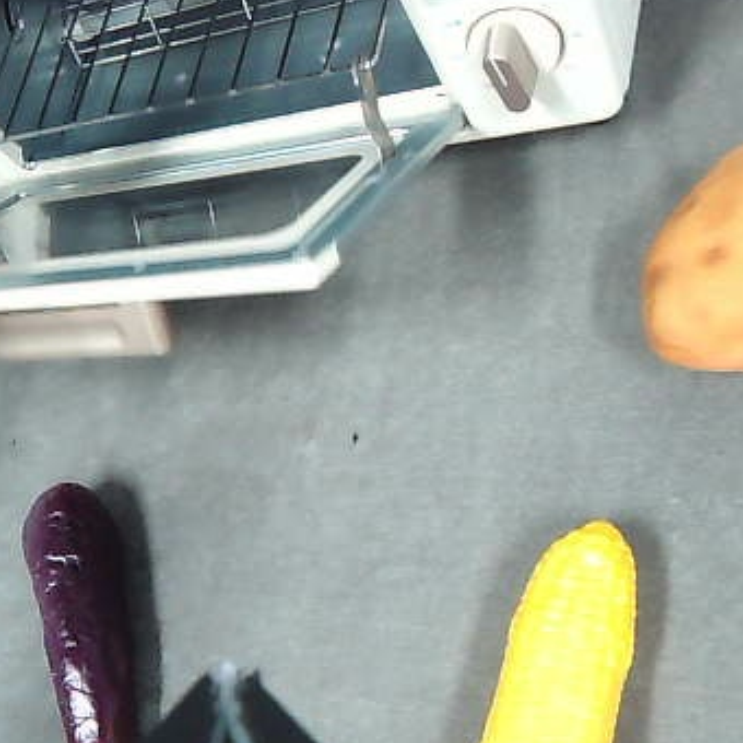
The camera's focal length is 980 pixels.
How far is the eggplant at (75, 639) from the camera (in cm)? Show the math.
Actual size ≈ 4.0 cm
Endpoints: (44, 645), (130, 629)
Size in pixels = √((130 - 44)² + (645 - 629)²) = 87 px
Depth = focal length × actual size / size in pixels = 980 × 4.0 / 87 = 45.1 cm
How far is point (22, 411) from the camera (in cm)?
56.9
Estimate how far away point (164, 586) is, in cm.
47.8
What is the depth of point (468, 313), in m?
0.45
